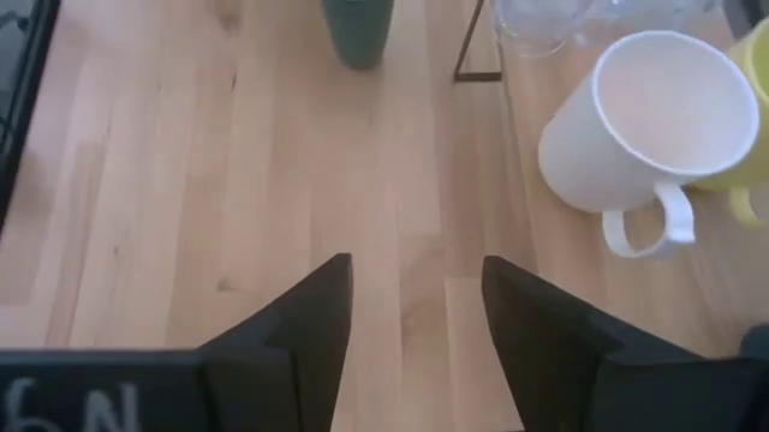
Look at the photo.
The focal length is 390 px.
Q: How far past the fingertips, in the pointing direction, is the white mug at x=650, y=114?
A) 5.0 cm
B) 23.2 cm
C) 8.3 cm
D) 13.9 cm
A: D)
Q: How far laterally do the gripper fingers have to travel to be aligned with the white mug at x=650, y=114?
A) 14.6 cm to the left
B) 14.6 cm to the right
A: B)
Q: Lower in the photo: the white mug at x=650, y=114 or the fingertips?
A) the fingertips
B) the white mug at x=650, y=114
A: A)
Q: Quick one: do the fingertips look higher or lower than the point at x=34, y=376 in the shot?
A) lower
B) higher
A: B)
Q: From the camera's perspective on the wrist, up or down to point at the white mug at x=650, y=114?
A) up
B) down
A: A)
